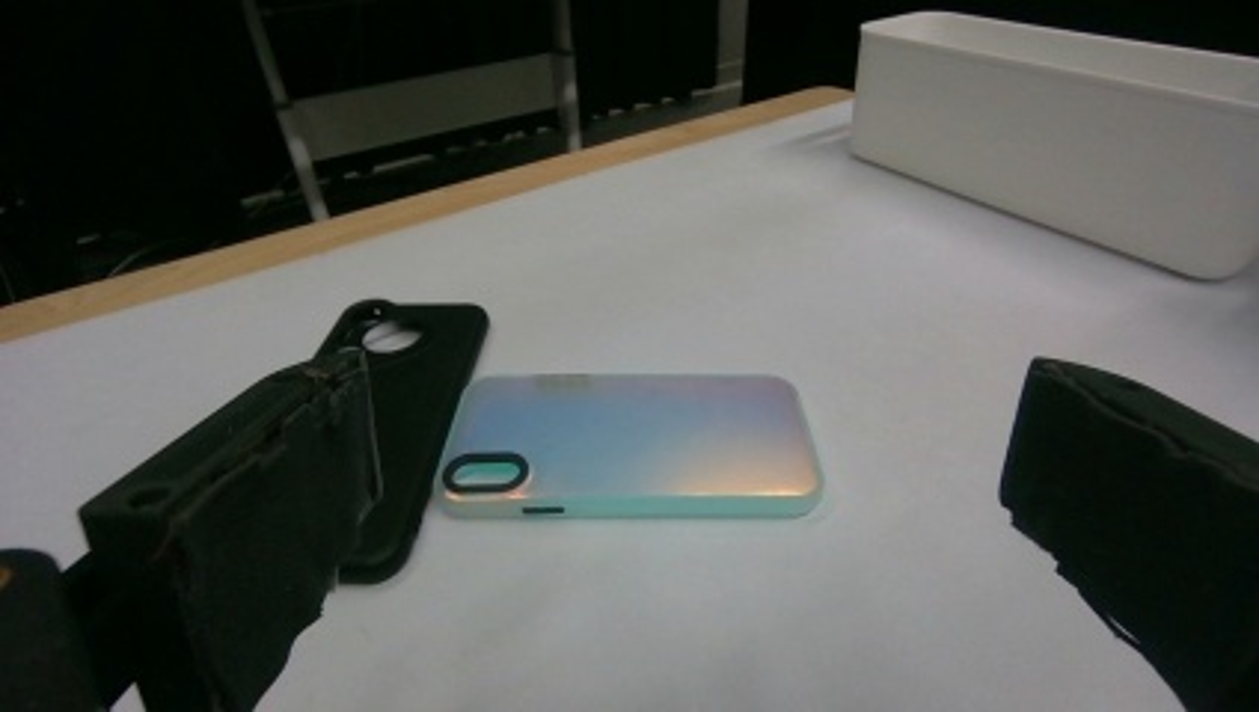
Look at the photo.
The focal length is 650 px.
How much is the distance from the shiny iridescent phone case @ (x=639, y=443) to the black phone case @ (x=417, y=390)? Answer: 4.1in
Need to know how long the shiny iridescent phone case @ (x=639, y=443) is before moving on. Answer: 5.8in
what depth is the long white bin at Answer: 14.9in
Let me know the depth of the black phone case @ (x=417, y=390). Answer: 11.2in
